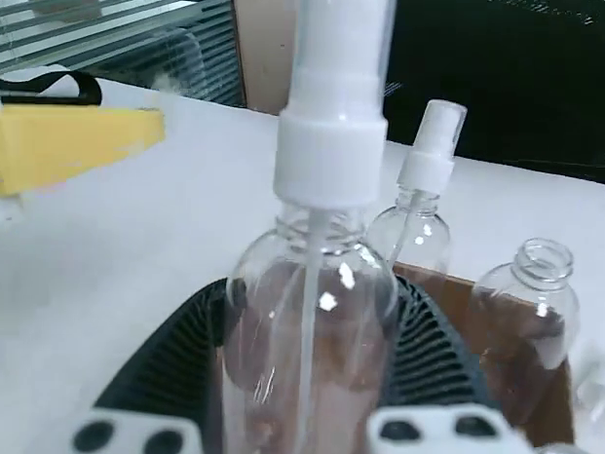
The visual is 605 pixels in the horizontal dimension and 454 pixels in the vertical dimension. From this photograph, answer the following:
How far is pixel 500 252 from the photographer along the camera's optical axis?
0.338 m

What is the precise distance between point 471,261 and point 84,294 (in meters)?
0.278

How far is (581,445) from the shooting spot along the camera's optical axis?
217mm

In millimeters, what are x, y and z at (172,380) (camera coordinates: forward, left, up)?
(90, 26, -31)

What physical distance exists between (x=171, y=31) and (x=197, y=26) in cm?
8.2

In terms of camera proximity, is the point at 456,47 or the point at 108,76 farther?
the point at 108,76

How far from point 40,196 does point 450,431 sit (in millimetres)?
419

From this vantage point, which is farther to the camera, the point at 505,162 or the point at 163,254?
the point at 505,162

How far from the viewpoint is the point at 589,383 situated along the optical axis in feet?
0.777

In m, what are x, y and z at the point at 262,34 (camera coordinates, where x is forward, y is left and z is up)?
(1.121, 0.101, 0.487)

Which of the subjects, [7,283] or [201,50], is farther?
[201,50]

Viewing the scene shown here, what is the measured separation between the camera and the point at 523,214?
378 millimetres

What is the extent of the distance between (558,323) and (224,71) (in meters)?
1.176

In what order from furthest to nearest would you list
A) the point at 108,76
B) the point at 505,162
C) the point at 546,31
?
the point at 108,76, the point at 505,162, the point at 546,31

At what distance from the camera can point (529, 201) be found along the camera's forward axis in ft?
1.297

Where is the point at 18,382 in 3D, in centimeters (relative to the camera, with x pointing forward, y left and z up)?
(24.9, 16.0, -8.8)

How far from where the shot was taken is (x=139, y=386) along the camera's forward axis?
0.086 metres

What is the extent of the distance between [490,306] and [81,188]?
36.6 centimetres

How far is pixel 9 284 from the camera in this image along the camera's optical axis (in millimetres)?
310

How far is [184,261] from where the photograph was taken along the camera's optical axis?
33.0 cm

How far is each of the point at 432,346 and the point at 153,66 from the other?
3.467ft

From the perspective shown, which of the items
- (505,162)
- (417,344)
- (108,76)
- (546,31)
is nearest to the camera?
(417,344)

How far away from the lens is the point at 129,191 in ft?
1.328
